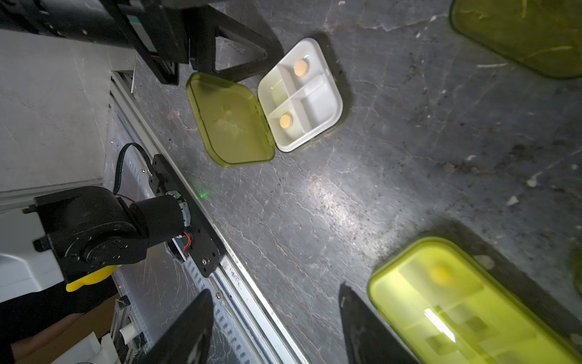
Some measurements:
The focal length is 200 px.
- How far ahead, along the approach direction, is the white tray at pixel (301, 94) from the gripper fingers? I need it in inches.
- around 4.6 inches
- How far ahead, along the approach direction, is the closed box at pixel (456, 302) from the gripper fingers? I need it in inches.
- around 0.8 inches
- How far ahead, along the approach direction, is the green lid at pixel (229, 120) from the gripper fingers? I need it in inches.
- around 4.4 inches
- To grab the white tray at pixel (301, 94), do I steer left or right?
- right
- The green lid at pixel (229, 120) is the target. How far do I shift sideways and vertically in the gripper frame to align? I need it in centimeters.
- 4.4 centimeters to the left, then 5.5 centimeters up
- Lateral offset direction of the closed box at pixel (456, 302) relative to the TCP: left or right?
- right
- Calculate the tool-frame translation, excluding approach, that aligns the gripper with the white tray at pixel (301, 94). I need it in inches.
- 0.6 inches to the right, then 2.9 inches up
